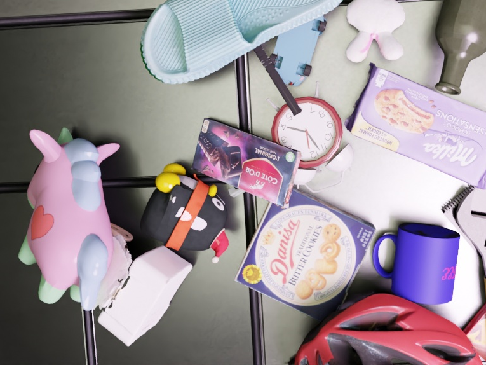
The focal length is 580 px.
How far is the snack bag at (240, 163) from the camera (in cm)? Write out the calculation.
Edge pixels: (197, 144), (294, 180)
True span ~ 13.4 cm
Span in pixels = sqrt((294 - 197)**2 + (180 - 144)**2) = 103 px
Depth = focal length * true span / span in pixels = 580 * 13.4 / 103 = 75.5 cm
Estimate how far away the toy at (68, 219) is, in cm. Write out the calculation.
Edge pixels: (66, 129), (50, 304)
True span ~ 22.0 cm
Span in pixels = sqrt((66 - 50)**2 + (304 - 129)**2) = 176 px
Depth = focal length * true span / span in pixels = 580 * 22.0 / 176 = 72.5 cm
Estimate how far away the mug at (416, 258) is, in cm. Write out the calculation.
Edge pixels: (372, 261), (457, 261)
True span ~ 11.0 cm
Span in pixels = 457 - 372 = 85 px
Depth = focal length * true span / span in pixels = 580 * 11.0 / 85 = 75.1 cm
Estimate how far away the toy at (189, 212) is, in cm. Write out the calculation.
Edge pixels: (143, 212), (228, 243)
True span ~ 11.8 cm
Span in pixels = sqrt((228 - 143)**2 + (243 - 212)**2) = 90 px
Depth = focal length * true span / span in pixels = 580 * 11.8 / 90 = 76.0 cm
